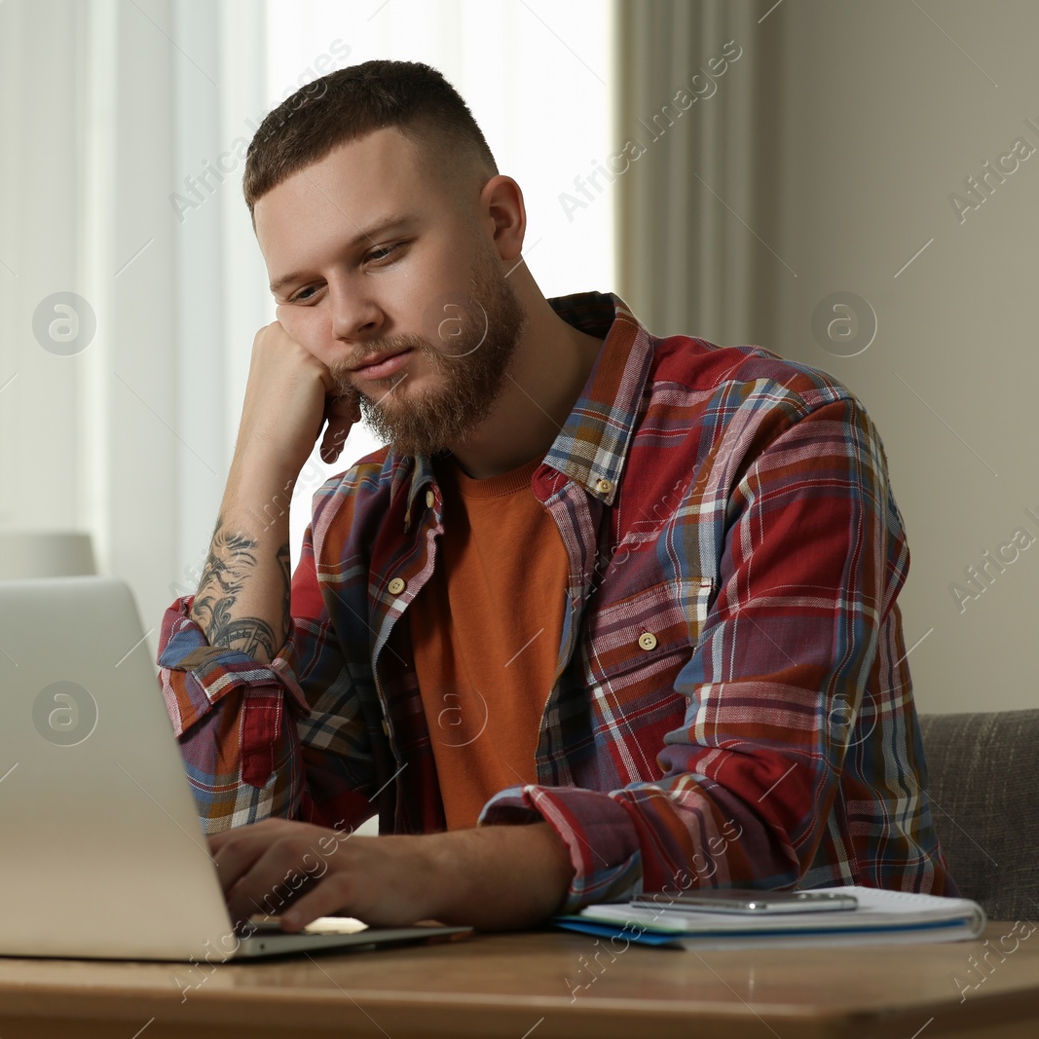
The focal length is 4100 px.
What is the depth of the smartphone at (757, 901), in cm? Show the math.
Edges: (630, 902), (857, 902)
Real size across the view: about 14.0 cm
Apparent size = 857 - 630 = 227 px
Depth = focal length * real size / apparent size = 4100 * 14.0 / 227 = 252.9 cm
